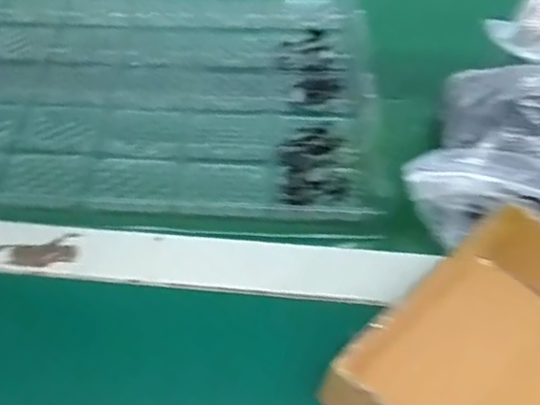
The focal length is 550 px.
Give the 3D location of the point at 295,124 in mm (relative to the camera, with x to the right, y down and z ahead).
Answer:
(20, -65, 467)

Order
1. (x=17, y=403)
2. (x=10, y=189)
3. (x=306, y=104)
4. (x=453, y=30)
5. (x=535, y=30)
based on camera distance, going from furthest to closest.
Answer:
(x=453, y=30) → (x=535, y=30) → (x=306, y=104) → (x=10, y=189) → (x=17, y=403)

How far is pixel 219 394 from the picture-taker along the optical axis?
348mm

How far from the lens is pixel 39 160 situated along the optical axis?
0.431m

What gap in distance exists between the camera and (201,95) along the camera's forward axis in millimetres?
486

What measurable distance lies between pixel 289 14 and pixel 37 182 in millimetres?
323

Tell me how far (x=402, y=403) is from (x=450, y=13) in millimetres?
522

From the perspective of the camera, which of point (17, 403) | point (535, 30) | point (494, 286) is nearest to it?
point (17, 403)

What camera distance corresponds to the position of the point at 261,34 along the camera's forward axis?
0.553 meters

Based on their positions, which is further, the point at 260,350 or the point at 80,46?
the point at 80,46

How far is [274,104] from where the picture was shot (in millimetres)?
484

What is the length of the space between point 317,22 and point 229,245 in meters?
0.296

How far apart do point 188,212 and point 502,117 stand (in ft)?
0.742

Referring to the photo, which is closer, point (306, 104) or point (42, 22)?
point (306, 104)

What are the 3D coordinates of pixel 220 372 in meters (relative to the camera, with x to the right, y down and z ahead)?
(-0.032, 0.110, 0.352)

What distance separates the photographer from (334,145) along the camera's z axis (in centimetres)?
44.9

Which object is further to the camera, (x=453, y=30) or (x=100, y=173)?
(x=453, y=30)

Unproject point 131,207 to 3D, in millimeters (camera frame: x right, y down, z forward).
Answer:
(-104, 4, 403)

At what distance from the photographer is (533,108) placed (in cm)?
39.3

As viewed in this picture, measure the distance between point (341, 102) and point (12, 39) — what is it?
0.331 meters

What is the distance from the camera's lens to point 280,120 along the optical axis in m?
0.470

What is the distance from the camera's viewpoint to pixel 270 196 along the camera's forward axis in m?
0.416

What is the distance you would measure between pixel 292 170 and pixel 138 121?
14.2 cm
